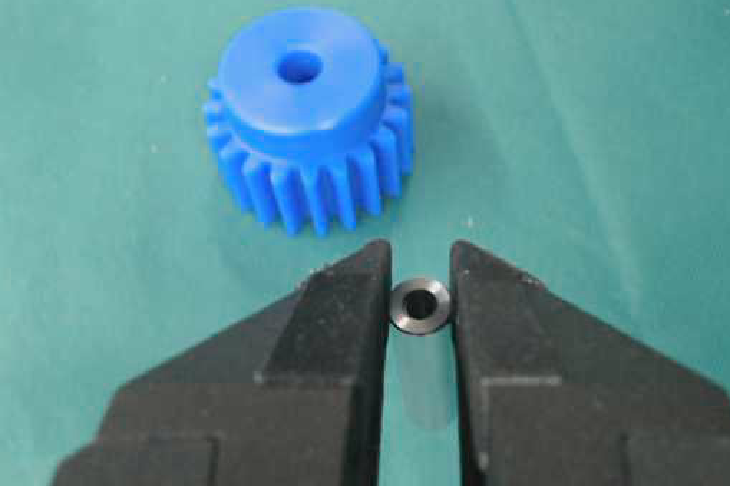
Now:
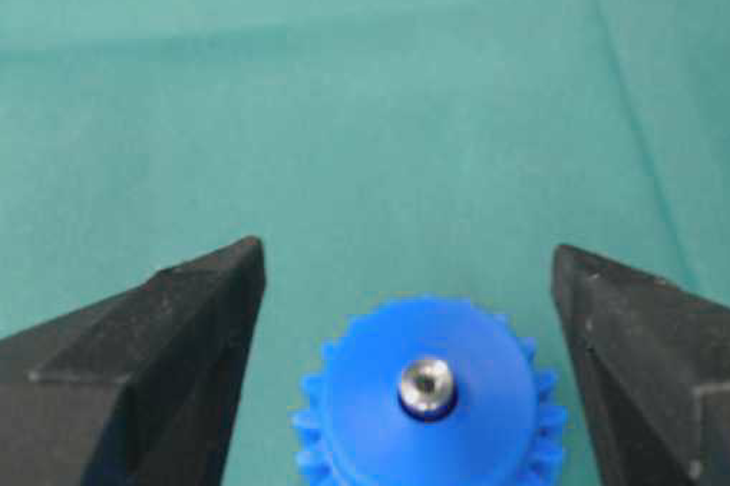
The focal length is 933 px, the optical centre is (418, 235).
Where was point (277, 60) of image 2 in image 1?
out of view
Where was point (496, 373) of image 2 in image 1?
[352, 51]
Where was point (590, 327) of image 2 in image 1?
on the gripper
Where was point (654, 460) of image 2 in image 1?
on the gripper
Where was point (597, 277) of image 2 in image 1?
on the gripper
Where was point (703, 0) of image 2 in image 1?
out of view
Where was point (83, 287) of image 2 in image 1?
[38, 64]
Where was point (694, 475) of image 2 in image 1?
on the gripper
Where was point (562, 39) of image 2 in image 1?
out of view
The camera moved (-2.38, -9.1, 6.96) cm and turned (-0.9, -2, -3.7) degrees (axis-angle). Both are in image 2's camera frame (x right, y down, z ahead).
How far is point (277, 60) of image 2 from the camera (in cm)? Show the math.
Same point in image 1: out of view, so can't triangulate
Depth ≈ 31.4 cm
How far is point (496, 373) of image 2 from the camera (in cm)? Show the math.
Same point in image 1: (352, 51)
Lens distortion: small
Corrected for the turn = (352, 51) rotated by (0.9, 2, 3.7) degrees = (397, 33)
Shift in y = 33 - 373 = -340 px
Pixels from centre = 33 - 235 = -202 px
Depth = (focal length · move down - pixels from centre · move ahead) / shift = (933 · (-9.1) - (-202) · 6.96) / (-340) = (-8490.3 - (-1405.92)) / (-340) = -7084.38 / (-340) = 20.8 cm
